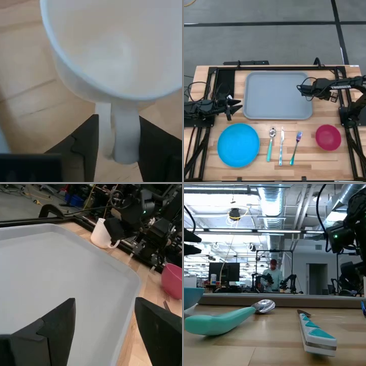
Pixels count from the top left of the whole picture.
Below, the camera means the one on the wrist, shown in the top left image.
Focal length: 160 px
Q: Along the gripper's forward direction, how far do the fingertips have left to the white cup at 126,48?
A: 4.6 cm.
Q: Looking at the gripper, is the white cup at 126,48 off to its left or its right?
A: For the white cup at 126,48, it's right.
